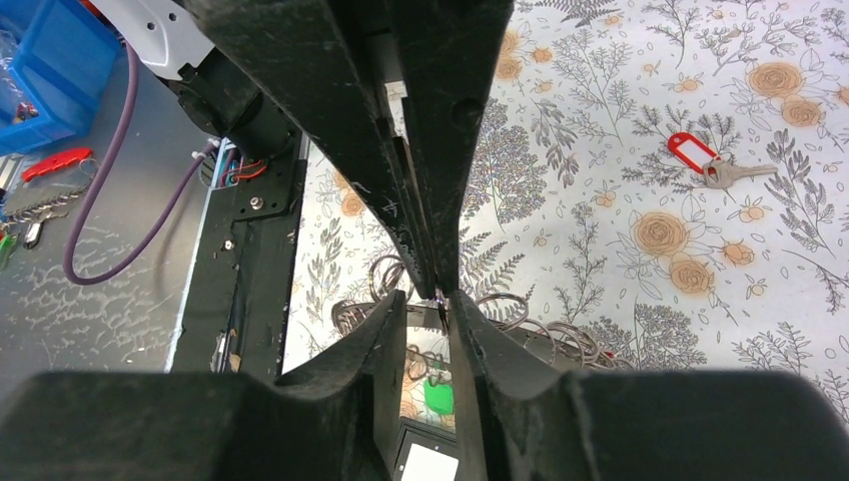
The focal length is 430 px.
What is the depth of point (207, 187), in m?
0.518
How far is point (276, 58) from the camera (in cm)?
7.9
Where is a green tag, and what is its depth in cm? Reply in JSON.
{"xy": [438, 393], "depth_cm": 34.4}
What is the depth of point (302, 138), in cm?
51.2
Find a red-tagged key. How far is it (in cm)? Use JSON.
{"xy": [69, 157], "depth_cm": 61.0}
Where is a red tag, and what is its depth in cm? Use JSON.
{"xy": [691, 150], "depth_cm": 37.0}
